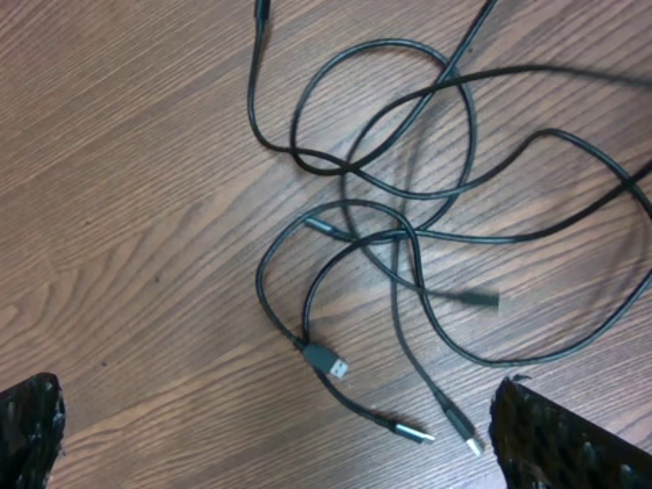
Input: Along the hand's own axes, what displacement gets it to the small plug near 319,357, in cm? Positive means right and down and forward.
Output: 2.8, 15.1, 19.2
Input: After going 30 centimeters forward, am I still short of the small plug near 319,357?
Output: no
